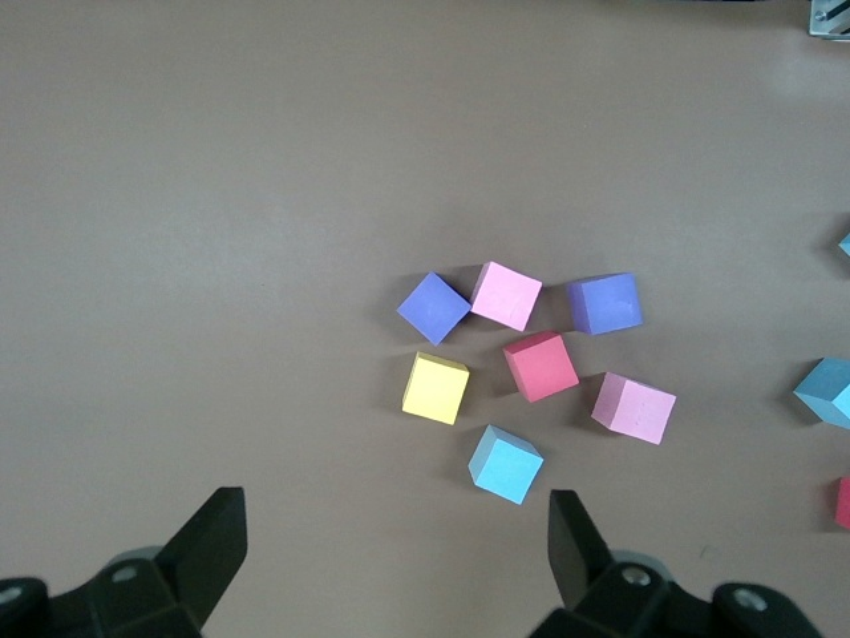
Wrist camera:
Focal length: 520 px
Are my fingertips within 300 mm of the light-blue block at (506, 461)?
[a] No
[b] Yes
a
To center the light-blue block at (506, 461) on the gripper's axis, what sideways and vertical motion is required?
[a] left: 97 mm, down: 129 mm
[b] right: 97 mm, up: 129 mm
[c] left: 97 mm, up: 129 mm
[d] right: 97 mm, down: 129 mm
d
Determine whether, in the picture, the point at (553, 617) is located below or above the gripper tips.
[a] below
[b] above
a
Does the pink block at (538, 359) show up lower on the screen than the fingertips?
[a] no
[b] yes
a
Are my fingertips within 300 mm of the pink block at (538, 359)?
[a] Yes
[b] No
b
